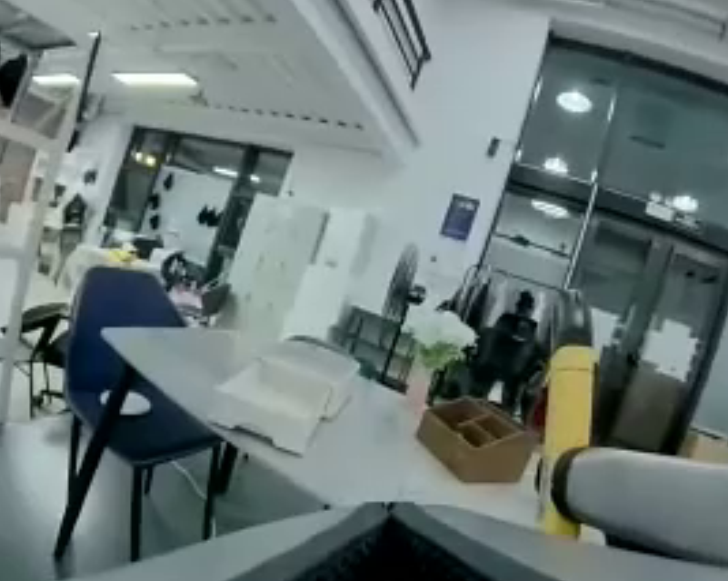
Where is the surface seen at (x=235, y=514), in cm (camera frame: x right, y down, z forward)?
(-51.2, 88.2, 147.9)

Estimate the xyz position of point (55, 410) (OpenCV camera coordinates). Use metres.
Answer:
(-1.833, 0.700, 2.086)

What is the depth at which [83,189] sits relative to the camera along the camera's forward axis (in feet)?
16.286

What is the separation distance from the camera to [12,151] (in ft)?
16.129

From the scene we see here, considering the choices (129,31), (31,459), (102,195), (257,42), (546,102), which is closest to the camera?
(31,459)

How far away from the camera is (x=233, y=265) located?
4507 mm

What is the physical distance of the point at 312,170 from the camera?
188.09 inches

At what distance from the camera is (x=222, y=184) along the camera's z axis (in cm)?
521.0

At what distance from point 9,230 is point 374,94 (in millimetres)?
5856

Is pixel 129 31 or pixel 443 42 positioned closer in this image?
pixel 129 31

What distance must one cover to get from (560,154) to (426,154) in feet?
4.807

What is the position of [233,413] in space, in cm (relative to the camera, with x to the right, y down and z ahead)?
(-21.4, 20.0, 64.4)

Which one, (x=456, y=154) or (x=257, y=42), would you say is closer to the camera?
(x=257, y=42)

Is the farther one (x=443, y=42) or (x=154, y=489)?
(x=443, y=42)

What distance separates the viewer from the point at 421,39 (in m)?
4.095

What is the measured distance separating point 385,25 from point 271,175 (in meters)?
2.386

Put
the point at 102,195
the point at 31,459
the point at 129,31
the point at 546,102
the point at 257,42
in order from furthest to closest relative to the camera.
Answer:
1. the point at 102,195
2. the point at 546,102
3. the point at 129,31
4. the point at 257,42
5. the point at 31,459

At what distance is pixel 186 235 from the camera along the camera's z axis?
17.489ft

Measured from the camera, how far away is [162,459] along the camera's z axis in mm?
1020

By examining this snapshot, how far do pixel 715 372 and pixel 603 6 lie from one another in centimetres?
403.2

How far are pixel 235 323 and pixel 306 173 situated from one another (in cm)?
193.1

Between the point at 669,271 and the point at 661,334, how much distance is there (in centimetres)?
64.3

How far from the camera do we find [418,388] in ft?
3.557
